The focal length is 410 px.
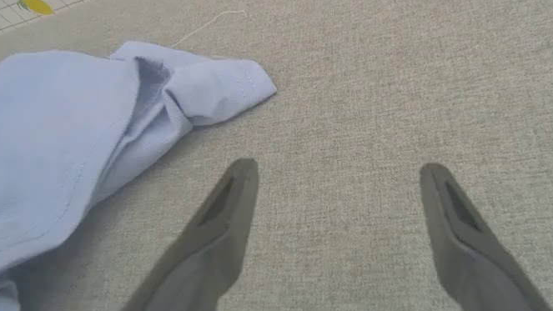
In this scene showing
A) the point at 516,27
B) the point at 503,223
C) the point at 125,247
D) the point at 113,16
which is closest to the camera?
the point at 503,223

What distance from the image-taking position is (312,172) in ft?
0.574

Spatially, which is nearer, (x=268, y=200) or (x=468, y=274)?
(x=468, y=274)

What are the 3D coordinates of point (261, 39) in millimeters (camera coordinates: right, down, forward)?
(-7, -67, 239)

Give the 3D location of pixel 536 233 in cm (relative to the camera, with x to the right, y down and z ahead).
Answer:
(8.5, 2.6, 12.6)

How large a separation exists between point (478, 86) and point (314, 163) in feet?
0.249

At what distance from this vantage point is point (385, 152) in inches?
6.47

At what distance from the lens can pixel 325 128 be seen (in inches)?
7.22

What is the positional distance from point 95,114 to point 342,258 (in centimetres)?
14.6

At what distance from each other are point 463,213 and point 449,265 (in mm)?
12

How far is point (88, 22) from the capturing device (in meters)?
0.366

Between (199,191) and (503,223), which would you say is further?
(199,191)

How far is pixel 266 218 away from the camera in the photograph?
17.3 cm

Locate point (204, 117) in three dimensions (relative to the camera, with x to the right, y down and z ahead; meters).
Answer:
(-0.034, -0.019, 0.210)

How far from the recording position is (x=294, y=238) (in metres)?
0.163

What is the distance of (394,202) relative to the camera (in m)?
0.152

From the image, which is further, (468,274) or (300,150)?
(300,150)

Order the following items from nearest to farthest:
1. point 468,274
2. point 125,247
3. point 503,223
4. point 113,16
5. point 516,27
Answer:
point 468,274, point 503,223, point 516,27, point 125,247, point 113,16

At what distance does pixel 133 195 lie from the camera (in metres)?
0.213

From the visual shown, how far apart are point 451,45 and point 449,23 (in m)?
0.014

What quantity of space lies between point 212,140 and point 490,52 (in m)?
0.137

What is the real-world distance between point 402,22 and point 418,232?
0.360 feet

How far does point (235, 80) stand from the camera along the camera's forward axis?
0.206 metres
